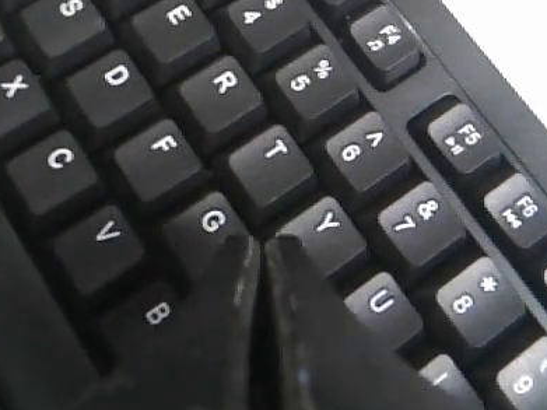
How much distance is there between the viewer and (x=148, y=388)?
7.0 cm

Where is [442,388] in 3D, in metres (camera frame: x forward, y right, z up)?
(0.141, 0.033, -0.035)

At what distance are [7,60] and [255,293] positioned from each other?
0.282 ft

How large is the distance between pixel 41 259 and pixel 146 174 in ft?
0.087

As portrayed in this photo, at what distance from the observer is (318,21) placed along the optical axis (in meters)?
0.156

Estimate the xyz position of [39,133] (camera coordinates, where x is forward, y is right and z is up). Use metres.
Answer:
(0.144, -0.049, 0.015)

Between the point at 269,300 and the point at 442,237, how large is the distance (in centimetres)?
6.0

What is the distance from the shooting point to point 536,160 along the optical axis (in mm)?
155

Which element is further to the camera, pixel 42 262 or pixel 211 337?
pixel 42 262

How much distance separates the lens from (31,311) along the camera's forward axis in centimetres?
13.6

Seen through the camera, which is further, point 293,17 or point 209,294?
point 293,17

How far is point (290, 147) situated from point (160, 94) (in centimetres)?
3.1

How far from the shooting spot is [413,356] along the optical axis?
14.3 centimetres

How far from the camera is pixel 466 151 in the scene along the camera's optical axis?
15.0cm

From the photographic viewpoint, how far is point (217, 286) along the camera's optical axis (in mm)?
97

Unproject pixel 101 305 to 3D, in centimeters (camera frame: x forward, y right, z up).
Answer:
(13.8, -3.4, -2.0)

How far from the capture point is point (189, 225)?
5.59 inches

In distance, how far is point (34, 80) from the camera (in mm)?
144

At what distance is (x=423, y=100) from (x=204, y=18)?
0.172ft

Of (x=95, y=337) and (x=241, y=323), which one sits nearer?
(x=241, y=323)

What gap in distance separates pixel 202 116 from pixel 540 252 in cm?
7.7
